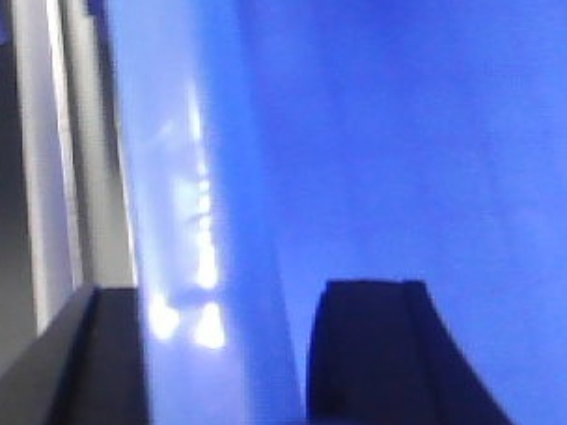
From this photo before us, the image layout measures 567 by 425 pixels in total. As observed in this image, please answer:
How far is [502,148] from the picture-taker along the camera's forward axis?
28.8cm

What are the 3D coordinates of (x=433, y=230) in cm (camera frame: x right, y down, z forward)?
(4.4, 0.5, 27.7)

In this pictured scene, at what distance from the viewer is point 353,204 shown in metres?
0.28

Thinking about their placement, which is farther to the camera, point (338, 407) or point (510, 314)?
point (510, 314)

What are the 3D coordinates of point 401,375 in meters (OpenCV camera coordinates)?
(0.011, 0.016, 0.094)

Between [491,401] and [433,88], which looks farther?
[433,88]

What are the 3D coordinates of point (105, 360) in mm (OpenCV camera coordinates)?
(-19, 15, 99)

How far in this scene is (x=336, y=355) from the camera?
0.316ft

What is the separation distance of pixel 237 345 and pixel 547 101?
228 mm

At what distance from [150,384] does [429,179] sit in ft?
0.67

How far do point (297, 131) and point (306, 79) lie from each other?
0.70 inches

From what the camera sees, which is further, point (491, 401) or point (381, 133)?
point (381, 133)

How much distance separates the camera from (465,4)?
30.0cm

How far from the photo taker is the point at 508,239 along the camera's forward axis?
0.920 feet

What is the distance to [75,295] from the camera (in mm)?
111

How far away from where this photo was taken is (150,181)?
97 mm

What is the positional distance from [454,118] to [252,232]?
203 millimetres

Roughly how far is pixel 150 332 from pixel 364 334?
0.93 inches

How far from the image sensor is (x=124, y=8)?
10.5cm

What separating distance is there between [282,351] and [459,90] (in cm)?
21.5

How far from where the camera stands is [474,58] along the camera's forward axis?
29.5cm
